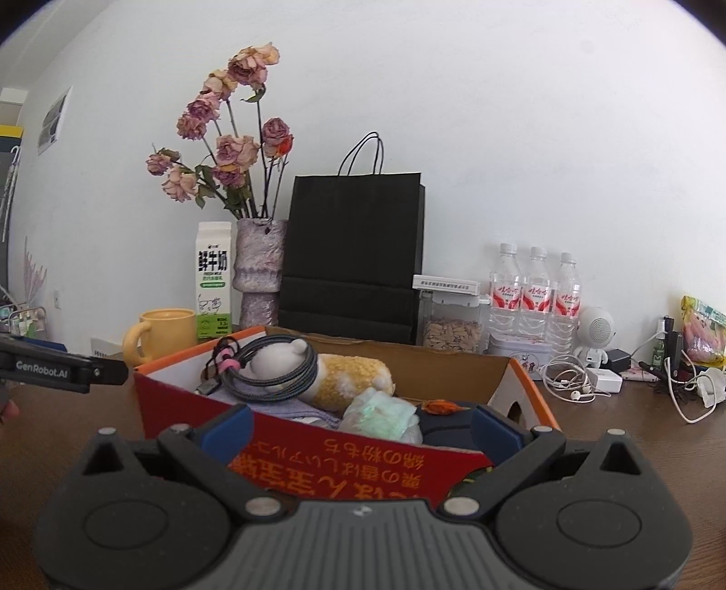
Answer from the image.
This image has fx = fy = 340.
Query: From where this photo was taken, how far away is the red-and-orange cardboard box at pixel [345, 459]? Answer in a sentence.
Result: Along the camera's viewing axis, the red-and-orange cardboard box at pixel [345, 459] is 19.0cm out.
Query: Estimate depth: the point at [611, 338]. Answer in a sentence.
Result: The depth of the point at [611, 338] is 52.3cm.
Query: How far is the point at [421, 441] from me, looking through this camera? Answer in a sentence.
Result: In camera coordinates, the point at [421, 441] has a depth of 23.2cm.
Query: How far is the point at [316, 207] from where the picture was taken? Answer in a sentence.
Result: Measured from the camera, the point at [316, 207] is 59.6cm away.
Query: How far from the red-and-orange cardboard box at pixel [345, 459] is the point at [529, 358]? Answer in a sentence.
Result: The 3D distance between the point at [529, 358] and the red-and-orange cardboard box at pixel [345, 459] comes to 42.7cm.
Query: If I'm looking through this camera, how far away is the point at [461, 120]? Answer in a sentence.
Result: From the lens, the point at [461, 120] is about 58.9cm away.
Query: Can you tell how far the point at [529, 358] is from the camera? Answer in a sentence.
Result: The estimated depth of the point at [529, 358] from the camera is 50.8cm.
